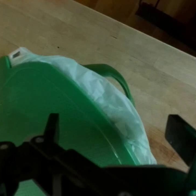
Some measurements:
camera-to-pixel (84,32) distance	15.6 inches.
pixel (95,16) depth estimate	15.3 inches.
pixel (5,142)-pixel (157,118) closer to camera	Pixel (5,142).
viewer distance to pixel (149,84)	15.0 inches.
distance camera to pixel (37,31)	16.6 inches.
